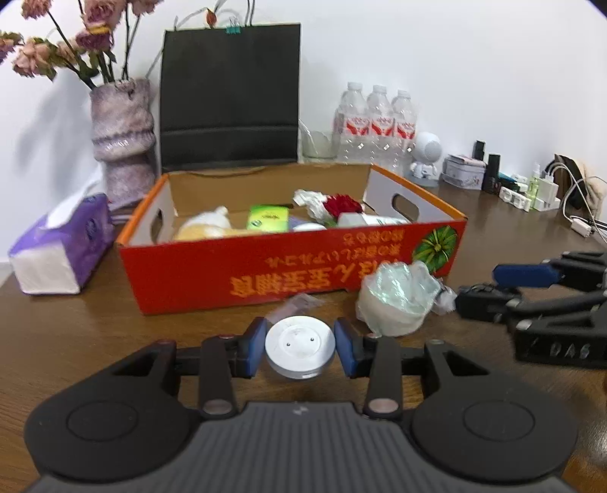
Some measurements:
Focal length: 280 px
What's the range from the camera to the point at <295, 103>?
45.7 cm

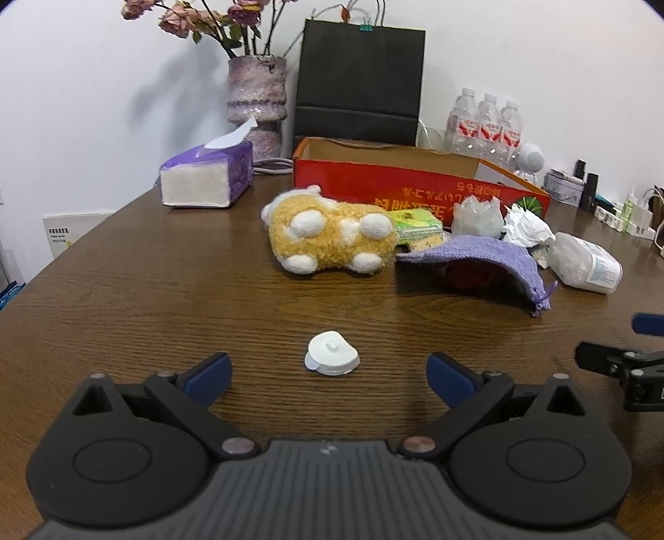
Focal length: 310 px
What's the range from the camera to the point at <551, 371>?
17.0 cm

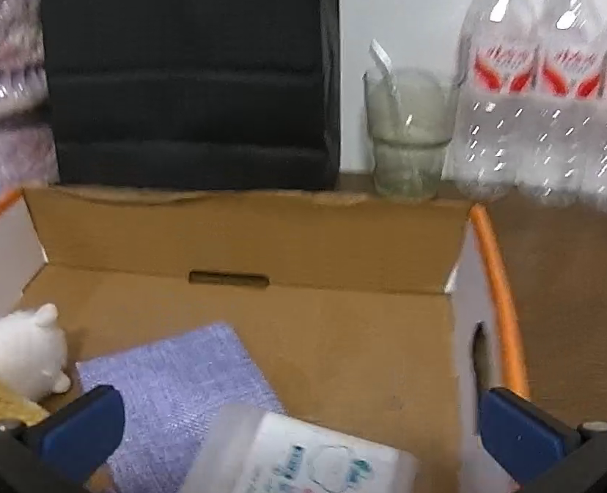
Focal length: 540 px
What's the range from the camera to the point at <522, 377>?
20.7 cm

